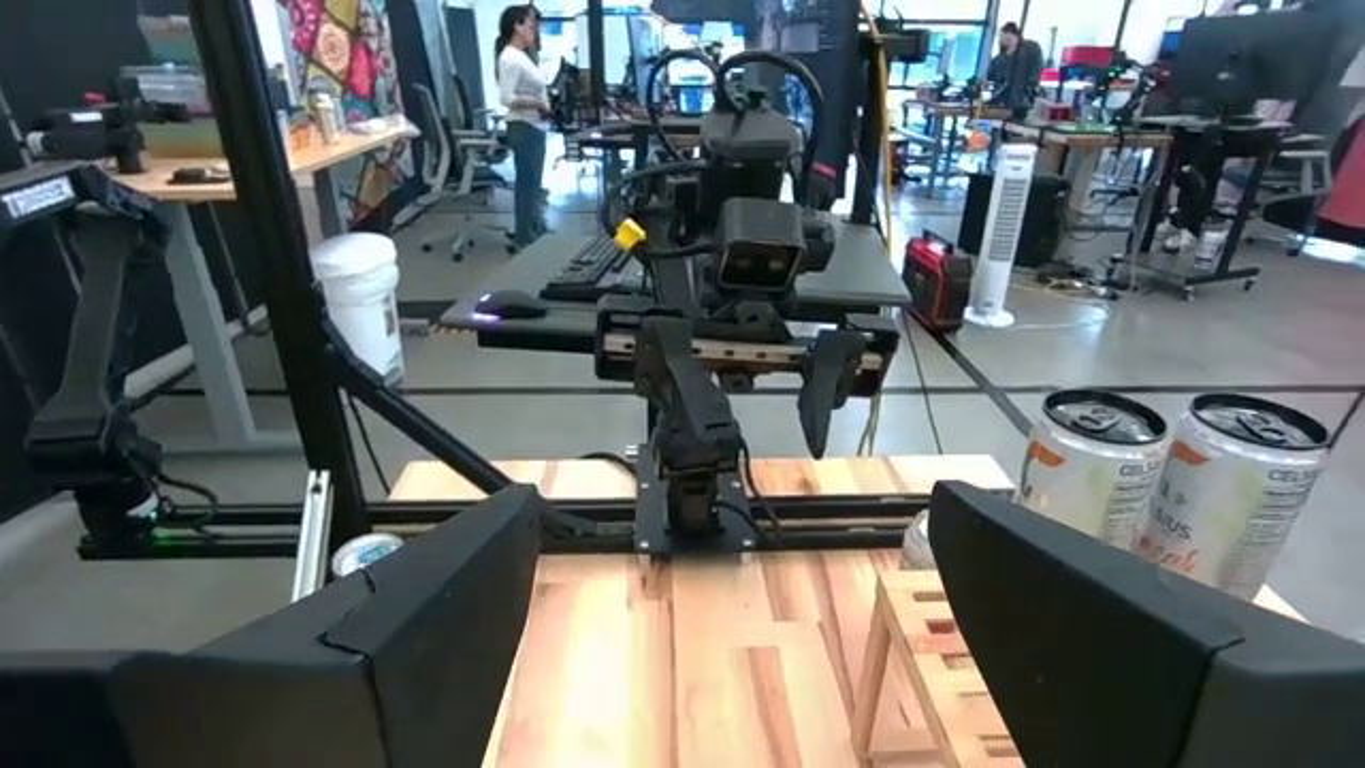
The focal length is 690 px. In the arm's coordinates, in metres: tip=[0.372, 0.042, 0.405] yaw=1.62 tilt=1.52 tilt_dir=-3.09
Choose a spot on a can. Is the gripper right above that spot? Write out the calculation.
Can: at (1097, 440)
Where the gripper would land: below the picture
Offset right in the picture ≈ 0.191 m
Offset up in the picture ≈ 0.196 m
Picture right, in the arm's axes = (cos(yaw), sin(yaw)) = (cos(1.62), sin(1.62)) = (-0.049, 0.999)
Picture up, in the arm's axes = (-sin(yaw), cos(yaw)) = (-0.999, -0.049)
Move = offset right × picture right + offset up × picture up = 0.191 × (-0.049, 0.999) + 0.196 × (-0.999, -0.049) = (-0.205, 0.181) m
New position = tip + move = (0.372, 0.042) + (-0.205, 0.181) = (0.167, 0.223) m
Distance to move = √((-0.205)² + 0.181²) = 0.273 m
Lined up (within 0.02 m)? 0.273 ≥ 0.02, so no
